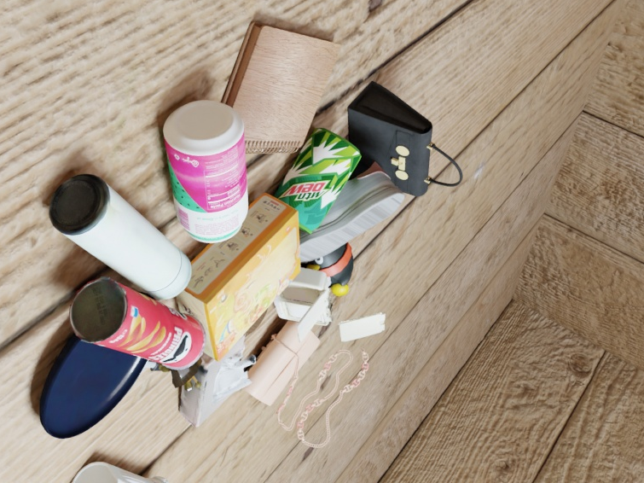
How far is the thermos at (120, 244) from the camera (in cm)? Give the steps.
Opposite edges: (58, 186), (181, 293)
True span across the view ≈ 17.9 cm
Span in the image = √((181 - 58)² + (293 - 186)²) = 163 px
Focal length ≈ 780 px
Depth = focal length · true span / span in the image = 780 · 17.9 / 163 = 85.7 cm
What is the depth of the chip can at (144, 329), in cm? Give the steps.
Opposite edges: (72, 301), (204, 344)
True span across the view ≈ 16.2 cm
Span in the image = √((204 - 72)² + (344 - 301)²) = 139 px
Depth = focal length · true span / span in the image = 780 · 16.2 / 139 = 90.9 cm
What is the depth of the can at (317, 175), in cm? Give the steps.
Opposite edges: (357, 147), (301, 234)
True span across the view ≈ 15.4 cm
Span in the image = √((357 - 301)² + (234 - 147)²) = 103 px
Depth = focal length · true span / span in the image = 780 · 15.4 / 103 = 116.6 cm
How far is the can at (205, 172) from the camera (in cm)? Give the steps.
Opposite edges: (200, 100), (210, 243)
True span across the view ≈ 16.7 cm
Span in the image = √((210 - 200)² + (243 - 100)²) = 143 px
Depth = focal length · true span / span in the image = 780 · 16.7 / 143 = 91.1 cm
